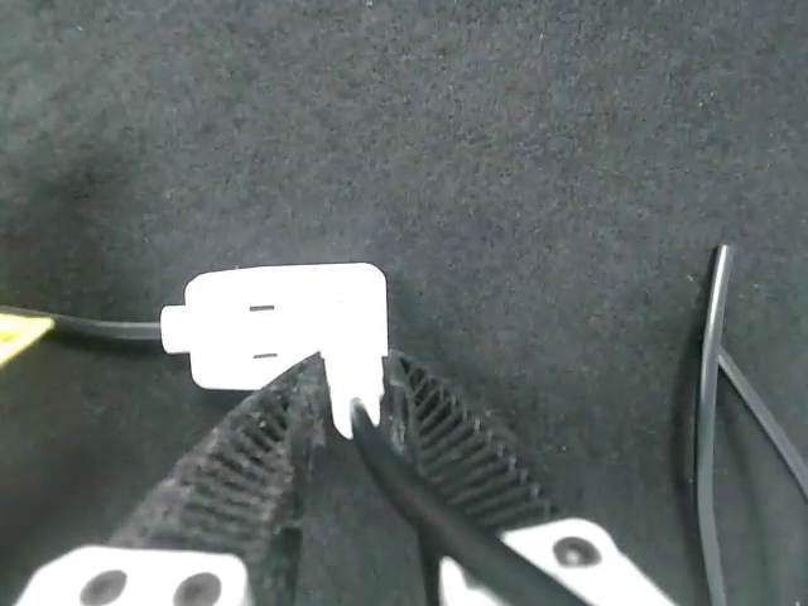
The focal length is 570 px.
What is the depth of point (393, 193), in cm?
15.8
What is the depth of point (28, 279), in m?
0.148
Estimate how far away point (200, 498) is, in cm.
8.9
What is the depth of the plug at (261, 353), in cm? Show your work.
Physical size ≈ 4.8 cm
Opposite edges: (190, 356), (388, 349)
Apparent size = √((388 − 190)² + (356 − 349)²) = 198 px
Distance from the camera = focal length × physical size / apparent size = 570 × 4.8 / 198 = 13.8 cm
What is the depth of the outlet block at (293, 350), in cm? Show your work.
Physical size ≈ 4.8 cm
Opposite edges: (190, 354), (388, 348)
Apparent size = √((388 − 190)² + (354 − 348)²) = 198 px
Distance from the camera = focal length × physical size / apparent size = 570 × 4.8 / 198 = 13.8 cm
